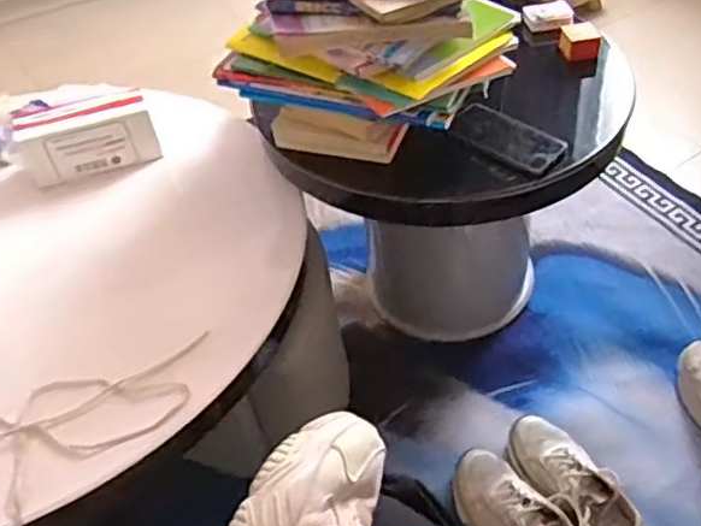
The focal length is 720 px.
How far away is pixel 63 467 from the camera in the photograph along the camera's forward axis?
82.1 cm

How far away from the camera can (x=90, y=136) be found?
1.112 meters

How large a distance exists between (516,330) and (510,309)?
58 millimetres

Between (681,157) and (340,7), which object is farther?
(681,157)

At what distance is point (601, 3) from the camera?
215.1 centimetres

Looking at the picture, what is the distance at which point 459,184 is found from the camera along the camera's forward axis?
0.973m

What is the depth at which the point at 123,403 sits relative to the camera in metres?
0.857

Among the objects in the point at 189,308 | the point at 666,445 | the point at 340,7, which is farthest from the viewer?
the point at 666,445

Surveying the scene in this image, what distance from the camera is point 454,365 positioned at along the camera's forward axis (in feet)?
4.662

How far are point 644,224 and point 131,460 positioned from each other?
1156 millimetres

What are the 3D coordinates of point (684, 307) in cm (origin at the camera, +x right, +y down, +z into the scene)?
(67.0, 9.2, 136.1)

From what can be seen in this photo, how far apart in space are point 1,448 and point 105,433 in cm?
10.3

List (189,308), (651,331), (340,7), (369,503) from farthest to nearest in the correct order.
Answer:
(651,331) > (189,308) > (340,7) > (369,503)

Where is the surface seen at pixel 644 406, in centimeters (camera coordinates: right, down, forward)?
(52.0, 25.4, 122.1)

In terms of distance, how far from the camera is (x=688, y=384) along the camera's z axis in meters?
1.198

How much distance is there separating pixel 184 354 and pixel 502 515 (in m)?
0.508

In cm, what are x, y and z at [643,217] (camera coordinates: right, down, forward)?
(66.0, -10.1, 153.2)

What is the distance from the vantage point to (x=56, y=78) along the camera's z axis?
2454 millimetres

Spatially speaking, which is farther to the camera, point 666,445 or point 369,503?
point 666,445

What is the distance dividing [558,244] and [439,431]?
19.02 inches

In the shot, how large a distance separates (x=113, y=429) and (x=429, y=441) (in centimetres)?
56.8

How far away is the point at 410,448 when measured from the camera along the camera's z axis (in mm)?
1234

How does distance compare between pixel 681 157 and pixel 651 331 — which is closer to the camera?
pixel 651 331
